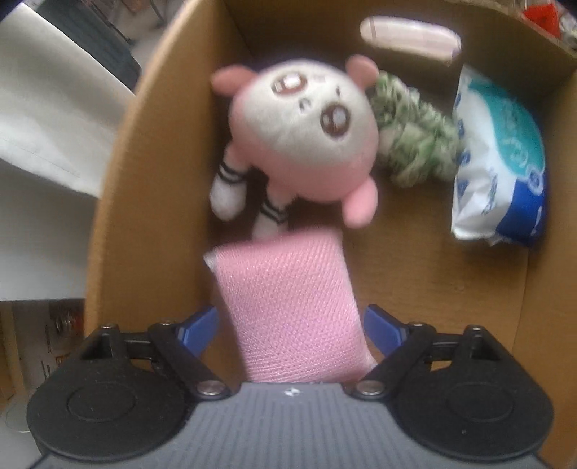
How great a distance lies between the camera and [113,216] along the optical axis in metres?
0.10

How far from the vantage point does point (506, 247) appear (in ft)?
0.55

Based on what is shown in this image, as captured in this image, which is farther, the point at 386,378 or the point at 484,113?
the point at 484,113

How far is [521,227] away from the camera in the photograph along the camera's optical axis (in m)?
0.13

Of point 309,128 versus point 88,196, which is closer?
point 309,128

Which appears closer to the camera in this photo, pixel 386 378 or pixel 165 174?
pixel 386 378

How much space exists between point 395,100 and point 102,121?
0.60 metres

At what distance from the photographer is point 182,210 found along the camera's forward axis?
0.15 meters

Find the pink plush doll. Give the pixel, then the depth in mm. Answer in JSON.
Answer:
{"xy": [299, 134], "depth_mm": 134}

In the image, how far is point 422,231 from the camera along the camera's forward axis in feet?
0.60

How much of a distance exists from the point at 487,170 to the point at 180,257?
0.20 m

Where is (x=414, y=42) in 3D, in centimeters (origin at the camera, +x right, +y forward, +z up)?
(9.2, 14.2, 15.2)

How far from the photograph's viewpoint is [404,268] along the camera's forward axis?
183 mm

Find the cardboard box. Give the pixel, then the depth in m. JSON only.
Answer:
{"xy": [119, 202], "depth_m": 0.104}

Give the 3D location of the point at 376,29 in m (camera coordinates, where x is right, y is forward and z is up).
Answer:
(0.063, 0.142, 0.158)

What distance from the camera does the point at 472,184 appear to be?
0.14 m

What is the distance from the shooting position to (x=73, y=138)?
36.6 cm

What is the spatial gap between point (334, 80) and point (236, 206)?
0.10m

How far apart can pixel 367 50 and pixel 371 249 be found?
15.8 centimetres

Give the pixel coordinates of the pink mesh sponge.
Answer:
[288,307]
